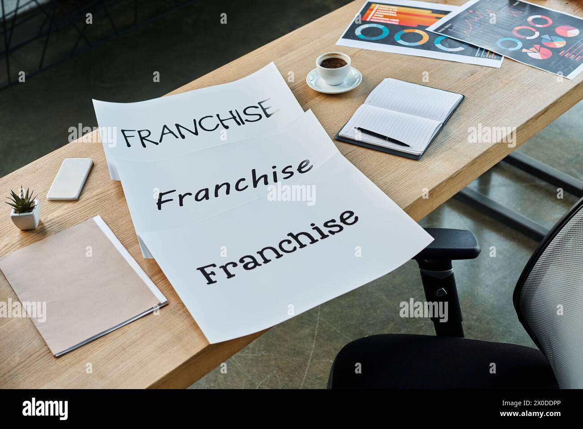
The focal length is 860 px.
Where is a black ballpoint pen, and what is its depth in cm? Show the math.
Position in the image: (382, 136)
Edge pixels: (354, 127), (410, 146)
Span in the image = sqrt((410 - 354)**2 + (146 - 127)**2) = 59 px
Real span ~ 13.1 cm
Depth = focal length * real span / span in the image = 860 * 13.1 / 59 = 190.9 cm
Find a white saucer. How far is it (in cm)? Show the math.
Position in the image: (334, 88)
Edge pixels: (306, 83), (362, 80)
Span in the image = sqrt((362 - 306)**2 + (83 - 80)**2) = 56 px
Real span ~ 13.6 cm
Depth = focal length * real span / span in the image = 860 * 13.6 / 56 = 208.9 cm
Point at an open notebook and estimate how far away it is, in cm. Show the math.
Position in the image: (400, 118)
Edge pixels: (335, 137), (461, 101)
Span in the image = sqrt((461 - 335)**2 + (137 - 101)**2) = 131 px
Real span ~ 29.6 cm
Depth = focal length * real span / span in the image = 860 * 29.6 / 131 = 194.3 cm
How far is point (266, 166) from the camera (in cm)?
186.0
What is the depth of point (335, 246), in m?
1.683
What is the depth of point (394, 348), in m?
1.946
